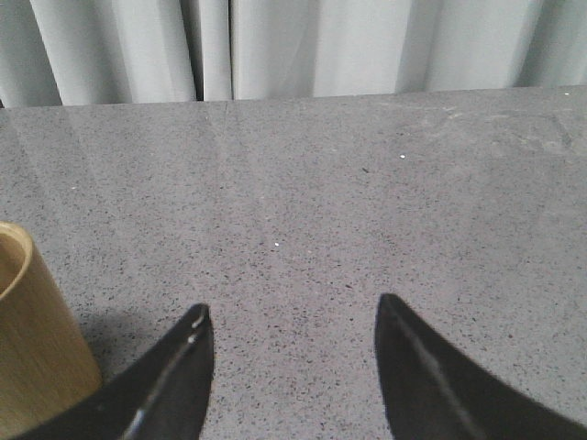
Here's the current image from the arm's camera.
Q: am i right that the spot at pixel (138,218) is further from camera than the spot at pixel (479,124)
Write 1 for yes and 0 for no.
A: 0
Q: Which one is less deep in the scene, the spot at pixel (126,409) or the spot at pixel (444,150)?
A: the spot at pixel (126,409)
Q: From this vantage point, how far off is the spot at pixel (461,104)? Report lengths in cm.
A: 62.1 cm
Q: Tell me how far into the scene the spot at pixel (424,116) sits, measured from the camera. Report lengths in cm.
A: 59.8 cm
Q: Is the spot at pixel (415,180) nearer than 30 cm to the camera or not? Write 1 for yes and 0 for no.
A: 0
